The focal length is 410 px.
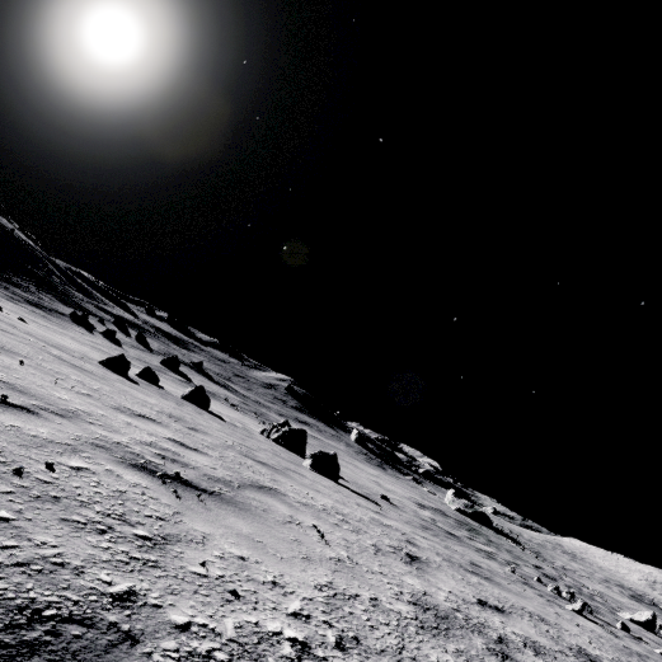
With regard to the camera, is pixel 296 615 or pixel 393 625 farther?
pixel 393 625

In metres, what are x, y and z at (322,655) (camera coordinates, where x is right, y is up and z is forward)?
(-0.03, -1.40, 1.83)

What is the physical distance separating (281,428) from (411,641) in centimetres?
1700

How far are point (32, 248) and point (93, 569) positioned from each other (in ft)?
225

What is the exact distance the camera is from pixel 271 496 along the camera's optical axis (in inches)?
190

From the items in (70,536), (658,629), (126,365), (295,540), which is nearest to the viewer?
(70,536)

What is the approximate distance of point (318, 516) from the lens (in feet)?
16.5

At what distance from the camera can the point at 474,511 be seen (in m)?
57.9

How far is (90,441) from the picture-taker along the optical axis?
3364 millimetres

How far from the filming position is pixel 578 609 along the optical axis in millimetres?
8933

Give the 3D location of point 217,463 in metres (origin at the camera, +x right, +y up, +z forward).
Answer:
(-1.41, -1.66, 5.24)

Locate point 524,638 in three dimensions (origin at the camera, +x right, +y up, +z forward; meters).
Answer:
(1.87, -2.96, 4.00)

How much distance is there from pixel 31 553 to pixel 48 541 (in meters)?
0.13

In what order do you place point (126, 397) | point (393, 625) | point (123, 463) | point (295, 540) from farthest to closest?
point (126, 397) > point (295, 540) > point (123, 463) > point (393, 625)

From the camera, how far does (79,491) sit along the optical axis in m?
2.30

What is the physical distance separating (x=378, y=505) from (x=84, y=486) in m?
10.8

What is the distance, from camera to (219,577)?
209cm

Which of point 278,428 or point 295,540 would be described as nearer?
point 295,540

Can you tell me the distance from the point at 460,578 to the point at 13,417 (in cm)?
557

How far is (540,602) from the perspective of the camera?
24.2 ft

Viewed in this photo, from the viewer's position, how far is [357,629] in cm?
228

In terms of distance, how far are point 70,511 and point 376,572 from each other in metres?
2.72

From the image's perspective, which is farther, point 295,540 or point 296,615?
point 295,540
